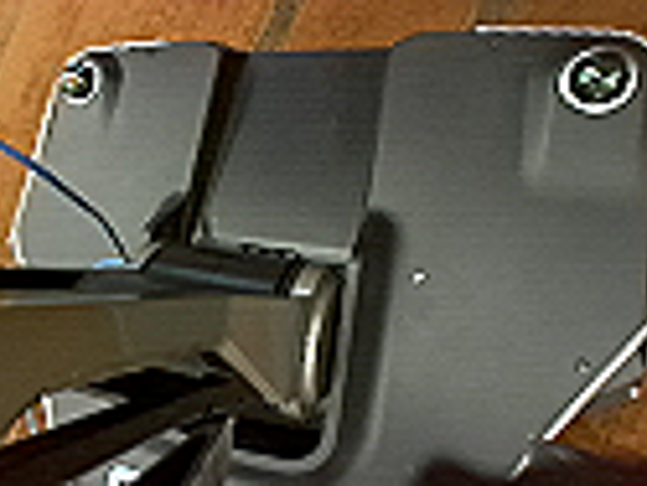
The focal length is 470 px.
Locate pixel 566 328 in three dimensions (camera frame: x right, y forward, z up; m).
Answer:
(0.187, 0.366, -0.066)

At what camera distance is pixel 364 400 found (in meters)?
0.38

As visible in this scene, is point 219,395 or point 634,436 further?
point 634,436

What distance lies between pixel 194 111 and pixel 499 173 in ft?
1.02

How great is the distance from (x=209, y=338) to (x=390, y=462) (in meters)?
0.21

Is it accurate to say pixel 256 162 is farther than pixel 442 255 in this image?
Yes

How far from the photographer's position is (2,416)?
0.14 meters

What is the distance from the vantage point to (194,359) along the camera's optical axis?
0.773ft

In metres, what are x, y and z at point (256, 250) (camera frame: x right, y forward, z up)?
(-0.069, 0.477, -0.008)

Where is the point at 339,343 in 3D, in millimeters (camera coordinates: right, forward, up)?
(12, 385, -83)

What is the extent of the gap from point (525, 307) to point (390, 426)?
0.14 metres

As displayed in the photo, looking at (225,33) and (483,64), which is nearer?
(483,64)

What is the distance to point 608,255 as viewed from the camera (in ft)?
1.21

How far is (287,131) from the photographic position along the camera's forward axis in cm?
48.0

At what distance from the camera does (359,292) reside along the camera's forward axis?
40.2 cm

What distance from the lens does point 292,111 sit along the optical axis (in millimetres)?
480

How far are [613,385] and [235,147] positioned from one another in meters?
0.41

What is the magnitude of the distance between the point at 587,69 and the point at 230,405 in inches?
15.02

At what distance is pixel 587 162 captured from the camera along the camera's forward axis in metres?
0.39

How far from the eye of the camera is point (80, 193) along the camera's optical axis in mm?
518

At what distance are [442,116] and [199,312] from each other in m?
0.29

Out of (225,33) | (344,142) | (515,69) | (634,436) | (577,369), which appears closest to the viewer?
(577,369)

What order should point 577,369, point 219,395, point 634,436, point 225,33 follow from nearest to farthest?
point 219,395 < point 577,369 < point 634,436 < point 225,33
